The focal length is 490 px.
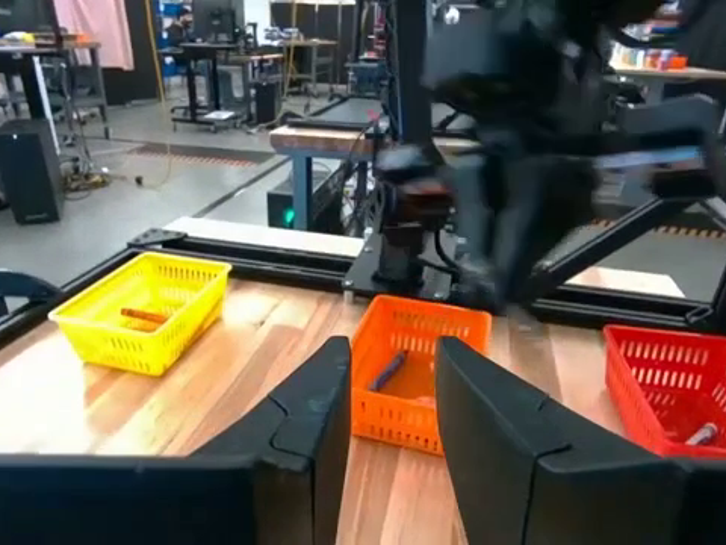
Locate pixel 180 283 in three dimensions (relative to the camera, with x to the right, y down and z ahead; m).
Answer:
(-0.210, 0.013, 0.559)

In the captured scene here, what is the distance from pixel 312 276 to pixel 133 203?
325.3 centimetres

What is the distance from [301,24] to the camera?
5255 mm

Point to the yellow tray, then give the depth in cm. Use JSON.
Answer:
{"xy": [141, 309], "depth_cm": 54.5}

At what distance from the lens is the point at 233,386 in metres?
0.45

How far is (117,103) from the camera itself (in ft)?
18.17

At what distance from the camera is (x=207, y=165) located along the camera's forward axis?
4365mm

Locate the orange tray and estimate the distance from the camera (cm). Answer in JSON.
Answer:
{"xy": [421, 373], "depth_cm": 47.1}

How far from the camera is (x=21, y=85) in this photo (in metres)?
3.65

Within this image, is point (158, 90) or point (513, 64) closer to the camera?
point (513, 64)

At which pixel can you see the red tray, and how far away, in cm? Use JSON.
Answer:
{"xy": [701, 397], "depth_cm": 44.4}

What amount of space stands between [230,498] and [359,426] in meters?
0.37

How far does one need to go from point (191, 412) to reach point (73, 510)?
0.41 meters

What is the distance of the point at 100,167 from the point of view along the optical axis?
4.16 m

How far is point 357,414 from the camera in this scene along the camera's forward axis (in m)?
0.38

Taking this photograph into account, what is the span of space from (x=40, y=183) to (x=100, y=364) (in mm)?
3159

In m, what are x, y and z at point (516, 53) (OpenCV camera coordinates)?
(0.070, -0.099, 0.224)

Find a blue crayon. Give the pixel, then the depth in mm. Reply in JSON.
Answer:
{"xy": [387, 371], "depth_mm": 458}

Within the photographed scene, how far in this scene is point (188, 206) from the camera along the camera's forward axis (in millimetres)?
3393

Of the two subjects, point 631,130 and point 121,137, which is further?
point 121,137
